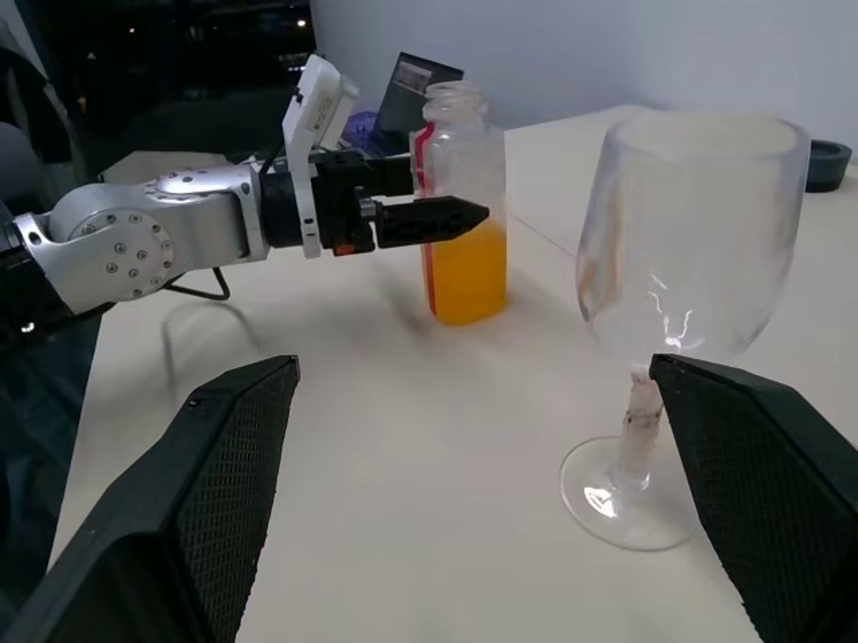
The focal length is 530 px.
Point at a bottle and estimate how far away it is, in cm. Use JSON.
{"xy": [460, 153], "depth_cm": 30.9}
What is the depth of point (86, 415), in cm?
32.0
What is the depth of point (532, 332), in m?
0.374
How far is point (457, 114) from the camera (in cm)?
29.8
